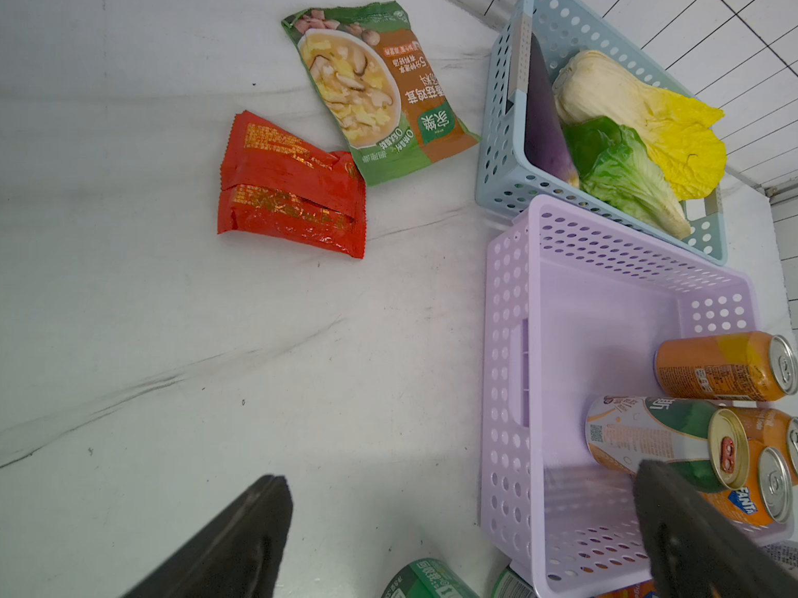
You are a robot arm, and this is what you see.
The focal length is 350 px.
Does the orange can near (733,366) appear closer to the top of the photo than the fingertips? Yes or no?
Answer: Yes
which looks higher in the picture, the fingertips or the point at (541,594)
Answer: The fingertips
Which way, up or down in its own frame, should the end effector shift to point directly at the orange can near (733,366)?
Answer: down
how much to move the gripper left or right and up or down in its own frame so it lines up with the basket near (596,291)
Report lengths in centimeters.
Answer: right by 17.9, down by 9.3
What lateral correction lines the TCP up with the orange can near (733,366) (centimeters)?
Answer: right by 28.3
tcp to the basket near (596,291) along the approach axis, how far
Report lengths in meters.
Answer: 0.289
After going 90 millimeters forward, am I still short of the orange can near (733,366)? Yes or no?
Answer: Yes
